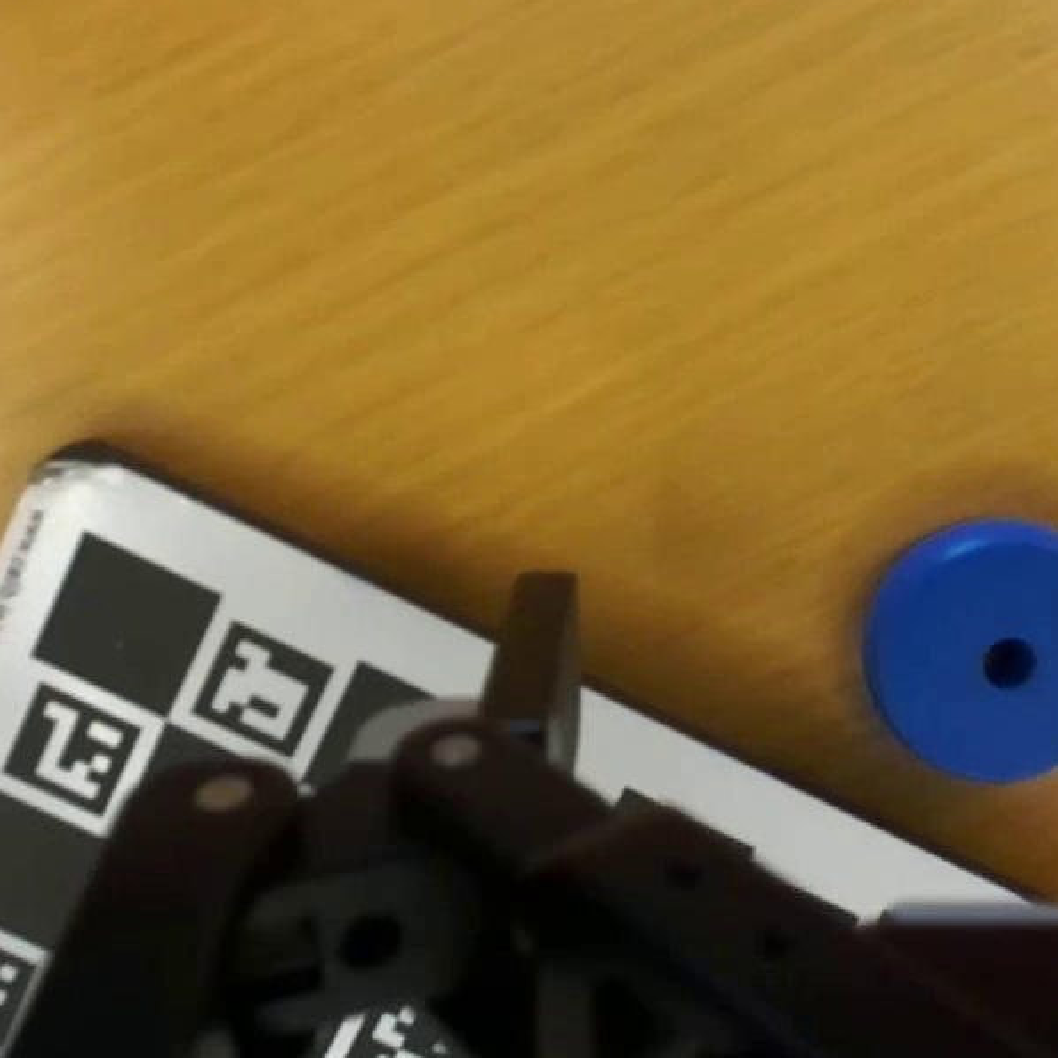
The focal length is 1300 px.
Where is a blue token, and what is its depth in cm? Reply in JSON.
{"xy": [1001, 651], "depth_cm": 18.6}
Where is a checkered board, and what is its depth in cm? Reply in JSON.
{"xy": [171, 642], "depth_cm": 17.6}
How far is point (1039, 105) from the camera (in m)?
0.174
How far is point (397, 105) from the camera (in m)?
0.169
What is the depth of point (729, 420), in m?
0.181
